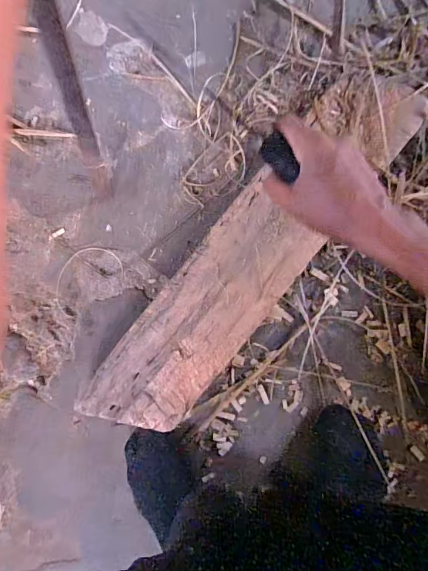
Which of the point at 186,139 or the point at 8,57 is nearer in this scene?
the point at 8,57

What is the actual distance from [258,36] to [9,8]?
44.0cm

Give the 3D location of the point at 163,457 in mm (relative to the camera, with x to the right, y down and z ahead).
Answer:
(-67, 223, 523)

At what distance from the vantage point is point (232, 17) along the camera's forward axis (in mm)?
512

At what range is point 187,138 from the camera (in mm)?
518

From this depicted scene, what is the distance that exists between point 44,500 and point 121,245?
35.6 cm

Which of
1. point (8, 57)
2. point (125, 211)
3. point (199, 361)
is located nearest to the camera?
point (8, 57)

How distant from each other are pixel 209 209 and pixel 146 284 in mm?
133

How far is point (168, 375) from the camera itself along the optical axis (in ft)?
1.558

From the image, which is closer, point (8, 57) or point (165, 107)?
point (8, 57)

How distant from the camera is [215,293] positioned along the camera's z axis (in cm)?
47.5

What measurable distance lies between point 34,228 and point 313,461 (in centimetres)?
48.1

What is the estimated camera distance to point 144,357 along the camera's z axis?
47.3 cm

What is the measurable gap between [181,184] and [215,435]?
33.9cm

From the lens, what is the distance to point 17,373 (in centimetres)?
52.9

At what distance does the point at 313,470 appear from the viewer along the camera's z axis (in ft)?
1.730

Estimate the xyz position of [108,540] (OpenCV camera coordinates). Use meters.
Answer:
(-0.138, 0.329, 0.524)

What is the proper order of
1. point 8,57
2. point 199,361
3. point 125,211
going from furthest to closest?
1. point 125,211
2. point 199,361
3. point 8,57

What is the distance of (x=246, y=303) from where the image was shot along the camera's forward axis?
1.565 ft

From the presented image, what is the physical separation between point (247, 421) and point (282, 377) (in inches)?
2.96

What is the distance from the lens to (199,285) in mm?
475

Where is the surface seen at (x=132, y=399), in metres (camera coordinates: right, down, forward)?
(-0.097, 0.135, 0.473)
